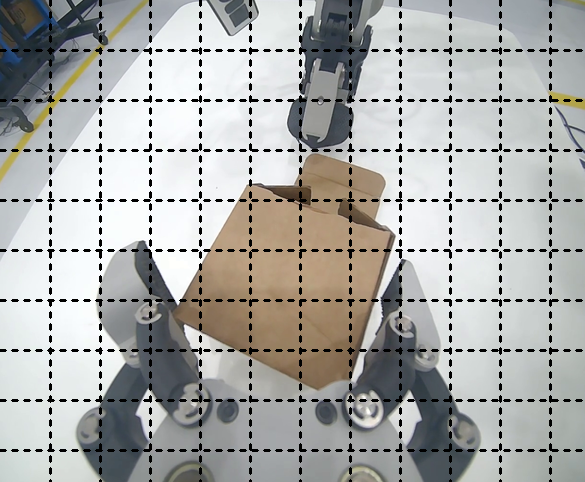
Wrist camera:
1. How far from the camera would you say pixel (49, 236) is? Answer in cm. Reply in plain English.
About 20.4 cm.
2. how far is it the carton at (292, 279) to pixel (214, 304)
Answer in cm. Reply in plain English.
My estimate is 3.6 cm.
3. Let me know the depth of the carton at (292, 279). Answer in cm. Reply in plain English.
Depth: 10.2 cm.
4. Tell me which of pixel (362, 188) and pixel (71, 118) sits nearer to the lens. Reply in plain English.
Pixel (362, 188) is nearer the lens.
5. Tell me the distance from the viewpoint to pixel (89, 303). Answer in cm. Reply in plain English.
17.6 cm from the camera.
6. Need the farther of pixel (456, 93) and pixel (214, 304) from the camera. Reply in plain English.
Pixel (456, 93) is further away.
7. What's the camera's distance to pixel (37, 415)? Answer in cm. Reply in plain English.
It's roughly 13.7 cm from the lens.
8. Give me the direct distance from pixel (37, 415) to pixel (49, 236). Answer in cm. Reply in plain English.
Approximately 16.1 cm.
